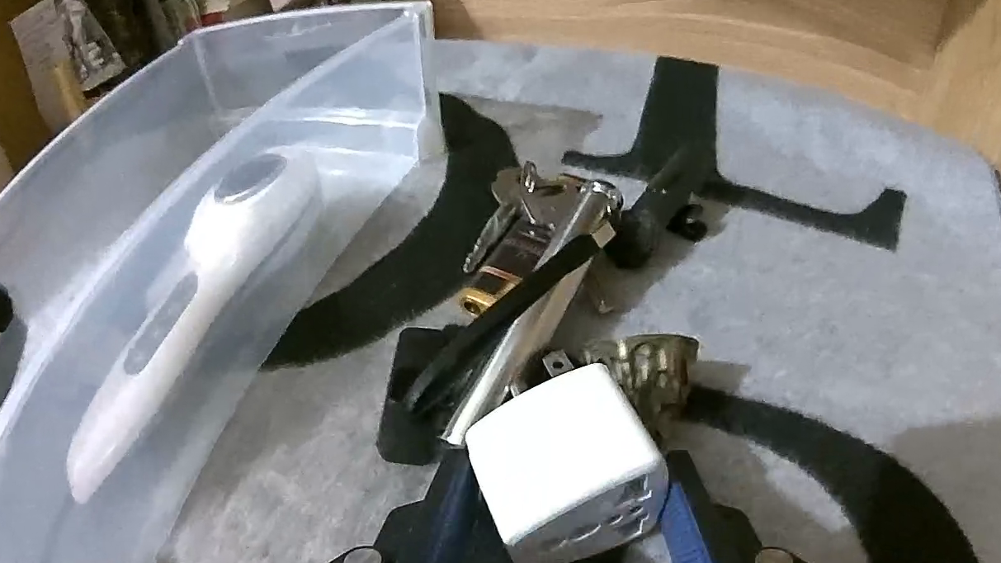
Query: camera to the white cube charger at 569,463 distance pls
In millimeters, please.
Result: 99 millimeters.
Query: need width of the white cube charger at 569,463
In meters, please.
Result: roughly 0.035 meters
